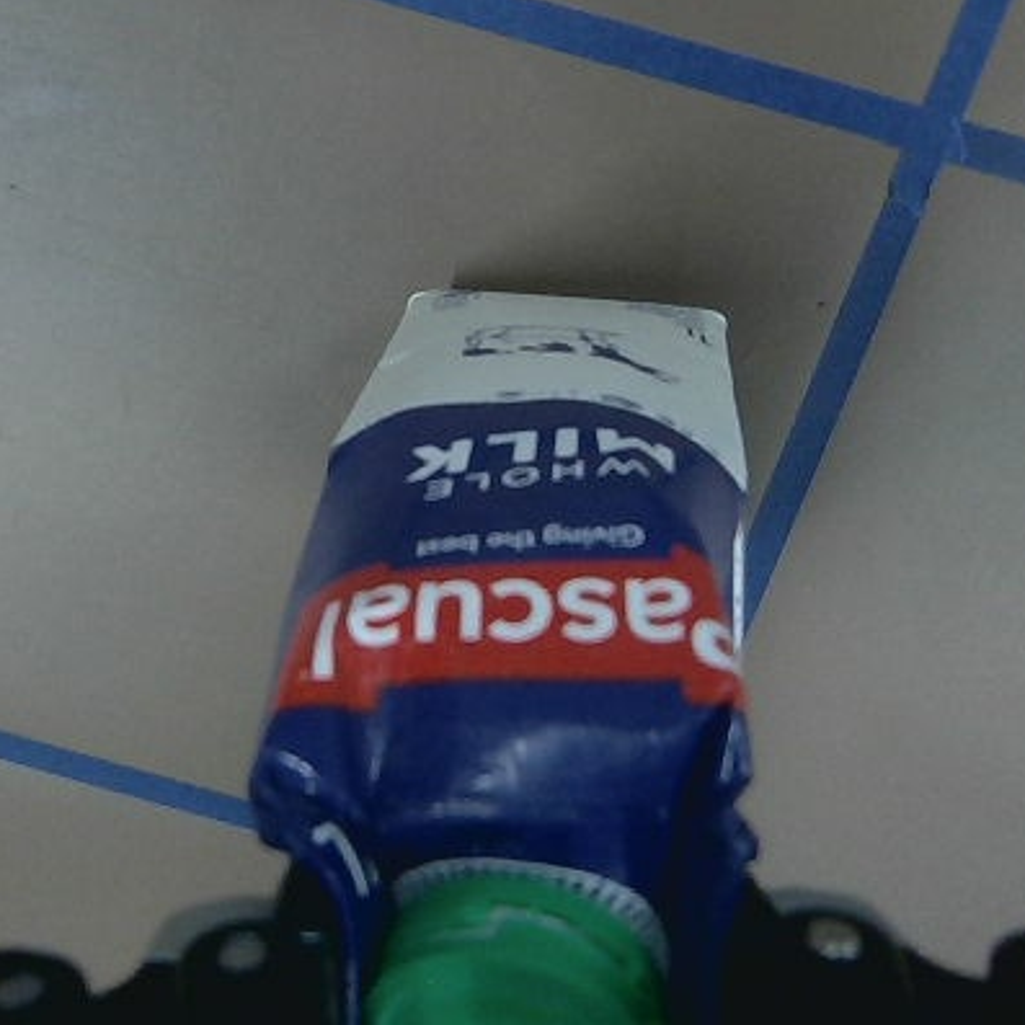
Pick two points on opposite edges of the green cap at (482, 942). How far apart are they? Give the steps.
True span ≈ 2.8 cm
Endpoints: (385, 942), (659, 942)
Apparent span = 659 - 385 = 274 px
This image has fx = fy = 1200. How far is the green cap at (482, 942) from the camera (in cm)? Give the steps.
Depth = focal length × true span / apparent span = 1200 × 2.8 / 274 = 12.3 cm
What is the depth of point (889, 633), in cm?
32.4
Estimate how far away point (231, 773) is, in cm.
35.9
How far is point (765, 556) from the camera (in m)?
0.32
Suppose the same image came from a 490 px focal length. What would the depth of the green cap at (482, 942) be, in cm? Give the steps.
Depth = focal length × true span / apparent span = 490 × 2.8 / 274 = 5.0 cm
